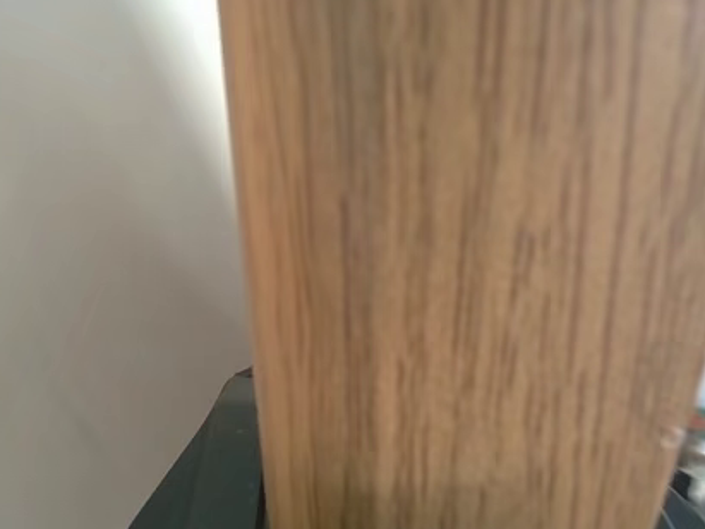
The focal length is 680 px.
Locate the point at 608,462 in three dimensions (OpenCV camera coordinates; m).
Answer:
(0.020, 0.016, 0.052)

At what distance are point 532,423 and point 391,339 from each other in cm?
1.3

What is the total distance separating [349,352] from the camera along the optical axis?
1.92 inches

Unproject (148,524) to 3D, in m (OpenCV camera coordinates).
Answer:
(-0.019, 0.024, 0.059)

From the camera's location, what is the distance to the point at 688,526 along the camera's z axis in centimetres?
6.2

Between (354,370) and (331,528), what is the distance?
0.046 ft

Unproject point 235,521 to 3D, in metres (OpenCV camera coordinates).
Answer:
(-0.010, 0.023, 0.058)

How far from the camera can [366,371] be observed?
4.9cm

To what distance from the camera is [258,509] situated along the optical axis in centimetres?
6.0

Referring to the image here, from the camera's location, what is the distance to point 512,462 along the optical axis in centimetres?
5.1

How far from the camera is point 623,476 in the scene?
5.3 centimetres

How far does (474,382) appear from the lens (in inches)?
1.96

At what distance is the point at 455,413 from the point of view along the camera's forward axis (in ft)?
0.164

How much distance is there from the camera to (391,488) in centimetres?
5.1
